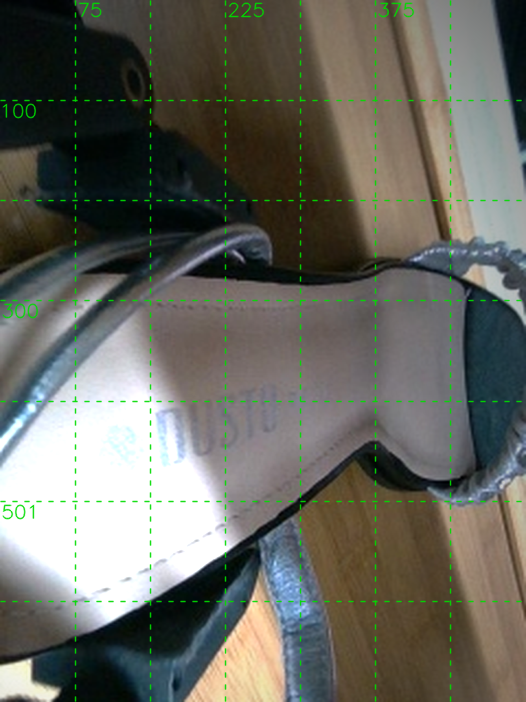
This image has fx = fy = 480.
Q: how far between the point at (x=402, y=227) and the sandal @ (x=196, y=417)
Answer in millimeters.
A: 140
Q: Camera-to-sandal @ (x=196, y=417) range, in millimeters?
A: 78
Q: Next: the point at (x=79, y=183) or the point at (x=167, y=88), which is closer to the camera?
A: point at (x=79, y=183)
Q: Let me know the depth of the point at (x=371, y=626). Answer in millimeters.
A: 176
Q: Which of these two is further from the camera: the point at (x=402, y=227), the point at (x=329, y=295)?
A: point at (x=402, y=227)
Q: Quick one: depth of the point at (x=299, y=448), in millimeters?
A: 95
